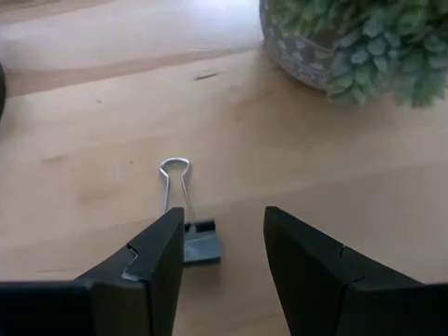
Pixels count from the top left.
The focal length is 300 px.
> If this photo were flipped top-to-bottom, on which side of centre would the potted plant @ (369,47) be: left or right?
right
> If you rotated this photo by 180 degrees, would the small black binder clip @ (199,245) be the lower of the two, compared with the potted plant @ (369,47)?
no
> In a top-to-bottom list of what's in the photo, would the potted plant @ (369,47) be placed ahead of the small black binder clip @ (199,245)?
yes
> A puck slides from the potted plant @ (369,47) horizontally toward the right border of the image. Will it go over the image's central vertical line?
no
